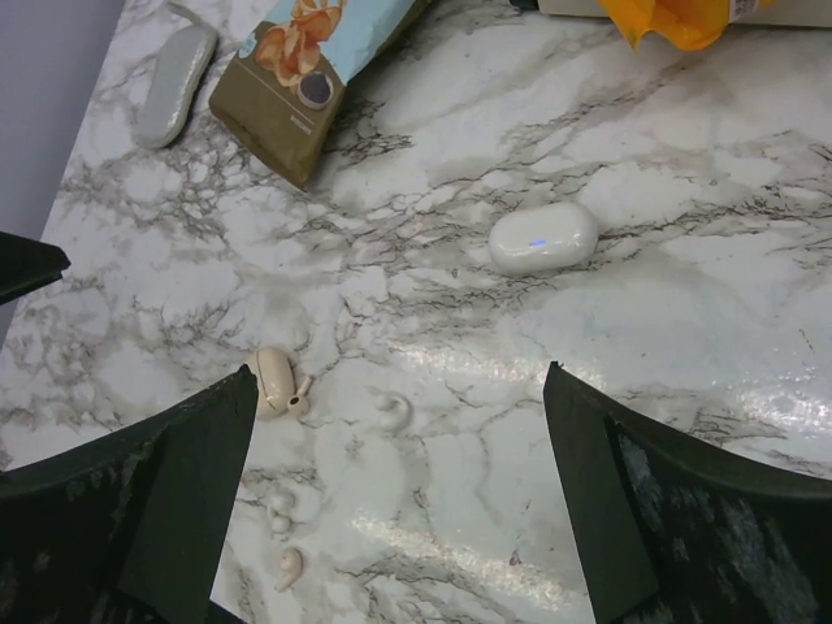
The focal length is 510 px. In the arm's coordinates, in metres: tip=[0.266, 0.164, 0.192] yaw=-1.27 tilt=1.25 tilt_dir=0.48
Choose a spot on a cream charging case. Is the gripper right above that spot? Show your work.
Cream charging case: at (550, 237)
Spot straight below the gripper: (555, 434)
Error right in the image ~ 0.016 m
Error up in the image ~ 0.112 m
Image right, in the arm's axes = (cos(yaw), sin(yaw)) = (cos(-1.27), sin(-1.27)) = (0.296, -0.955)
Image up, in the arm's axes = (-sin(yaw), cos(yaw)) = (0.955, 0.296)
Move = error right * image right + error up * image up = 0.016 * (0.296, -0.955) + 0.112 * (0.955, 0.296) = (0.112, 0.018) m
New position = tip + move = (0.266, 0.164) + (0.112, 0.018) = (0.378, 0.182) m
Length of the move = sqrt(0.112**2 + 0.018**2) = 0.113 m
Lined up (within 0.02 m)? 0.113 >= 0.02, so no
